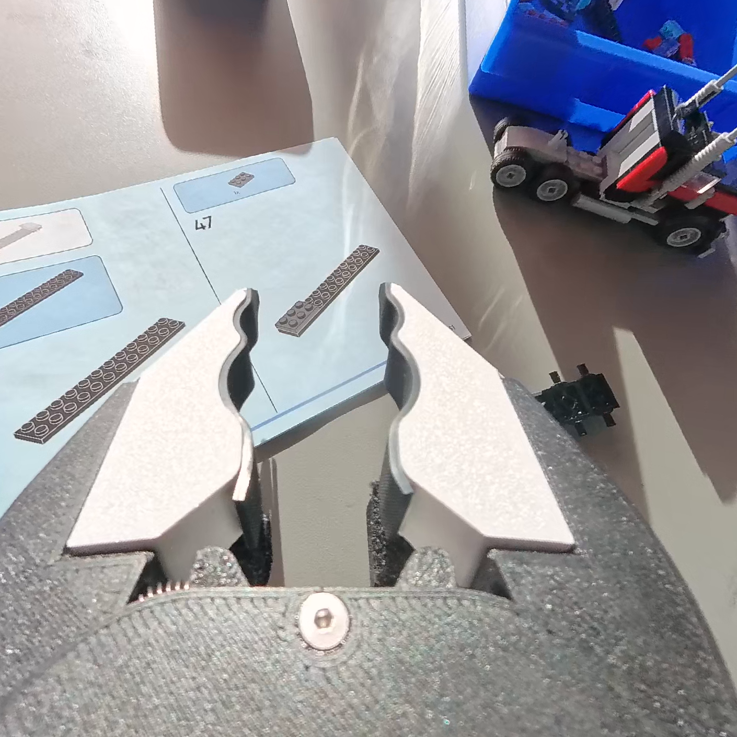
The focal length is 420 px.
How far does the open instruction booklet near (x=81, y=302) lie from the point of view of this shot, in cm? 14.6 centimetres
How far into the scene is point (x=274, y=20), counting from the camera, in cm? 23.2 centimetres
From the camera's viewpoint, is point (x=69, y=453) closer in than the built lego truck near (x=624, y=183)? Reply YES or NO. YES
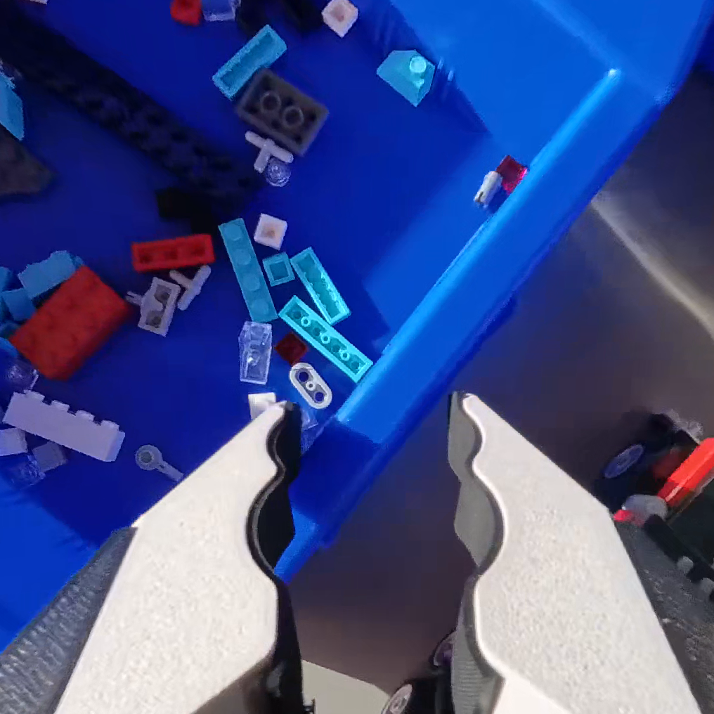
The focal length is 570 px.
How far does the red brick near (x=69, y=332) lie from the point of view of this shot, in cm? 18.0 centimetres
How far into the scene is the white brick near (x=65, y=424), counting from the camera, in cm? 17.6 centimetres
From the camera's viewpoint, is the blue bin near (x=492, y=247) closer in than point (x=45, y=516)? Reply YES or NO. YES
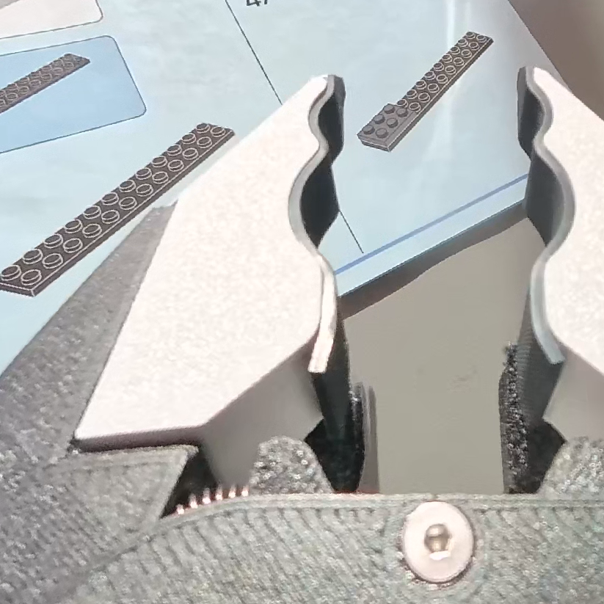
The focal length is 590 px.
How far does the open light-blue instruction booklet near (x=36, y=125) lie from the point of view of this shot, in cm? 16.4 centimetres
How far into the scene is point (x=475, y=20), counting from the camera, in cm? 18.6 centimetres
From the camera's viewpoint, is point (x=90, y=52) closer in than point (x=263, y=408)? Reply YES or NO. NO
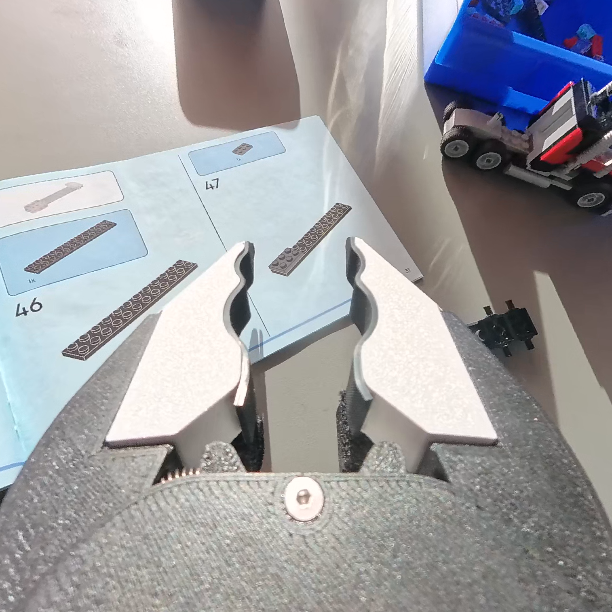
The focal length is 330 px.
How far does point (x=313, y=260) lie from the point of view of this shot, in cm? 17.5 centimetres
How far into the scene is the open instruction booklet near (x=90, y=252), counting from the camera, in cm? 14.8 centimetres
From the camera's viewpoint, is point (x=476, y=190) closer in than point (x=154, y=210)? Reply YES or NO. NO
